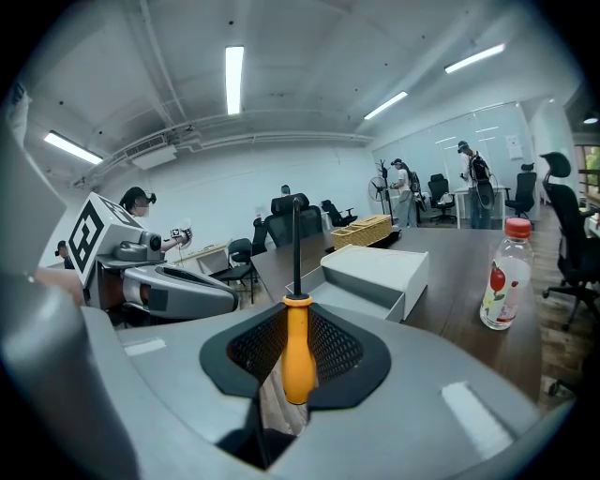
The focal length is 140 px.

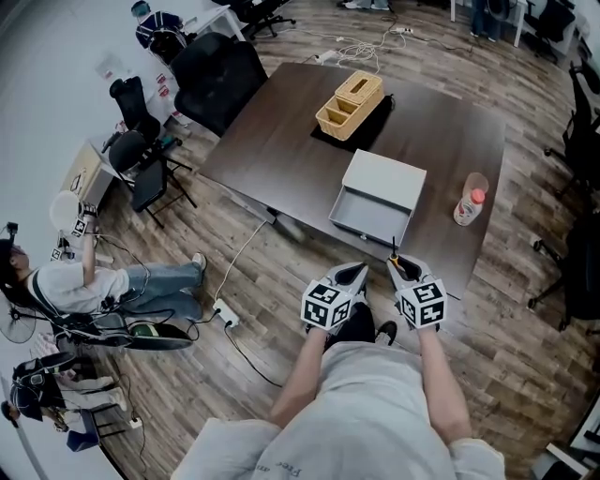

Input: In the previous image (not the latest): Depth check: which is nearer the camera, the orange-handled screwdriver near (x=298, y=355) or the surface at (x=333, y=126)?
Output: orange-handled screwdriver near (x=298, y=355)
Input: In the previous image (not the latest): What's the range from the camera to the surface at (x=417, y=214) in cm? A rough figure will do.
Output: 281
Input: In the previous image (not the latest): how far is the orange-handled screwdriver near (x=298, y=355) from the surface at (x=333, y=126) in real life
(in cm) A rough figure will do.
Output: 454
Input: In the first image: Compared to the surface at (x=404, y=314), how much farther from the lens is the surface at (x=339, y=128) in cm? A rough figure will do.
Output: 318
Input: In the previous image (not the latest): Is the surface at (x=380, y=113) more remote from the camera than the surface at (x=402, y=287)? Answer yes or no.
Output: Yes.
